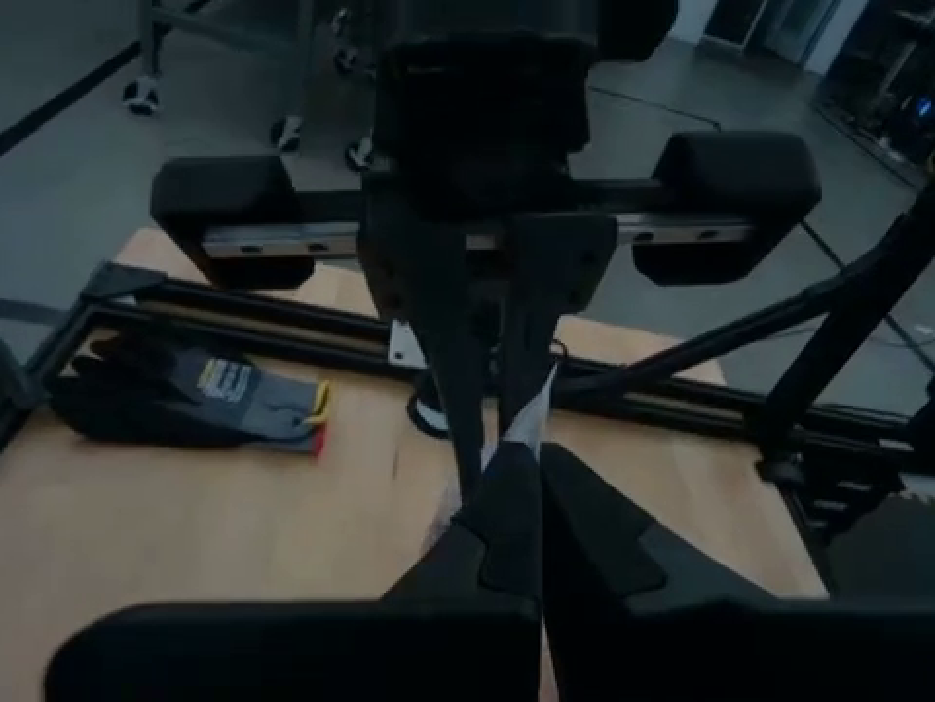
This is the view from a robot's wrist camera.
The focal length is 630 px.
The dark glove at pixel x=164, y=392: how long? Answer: 22.3 cm
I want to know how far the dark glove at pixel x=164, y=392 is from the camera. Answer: 53.9 cm
